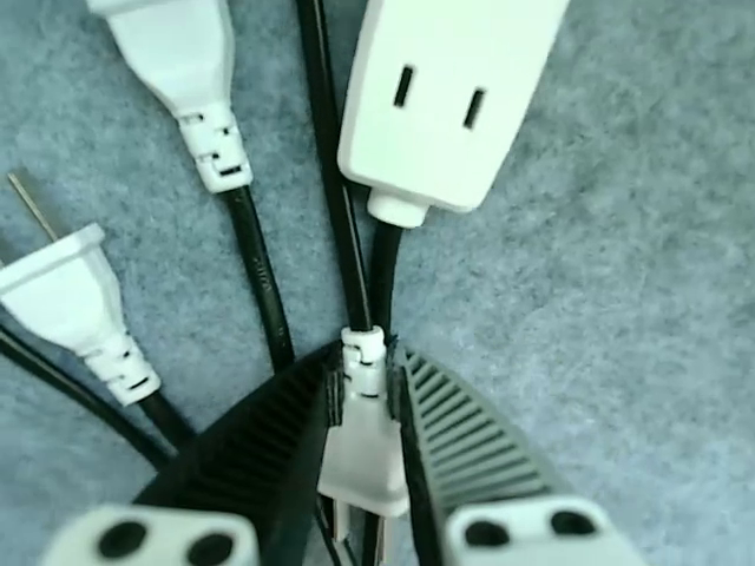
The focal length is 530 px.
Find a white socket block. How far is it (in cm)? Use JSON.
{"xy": [454, 100], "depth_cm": 8.9}
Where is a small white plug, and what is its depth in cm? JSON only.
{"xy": [360, 454], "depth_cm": 12.4}
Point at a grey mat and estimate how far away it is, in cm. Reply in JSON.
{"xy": [614, 295], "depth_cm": 11.8}
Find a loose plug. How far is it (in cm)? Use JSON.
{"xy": [65, 301], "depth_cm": 10.4}
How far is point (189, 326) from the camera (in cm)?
11.8
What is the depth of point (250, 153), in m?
0.11
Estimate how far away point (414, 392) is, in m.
0.11
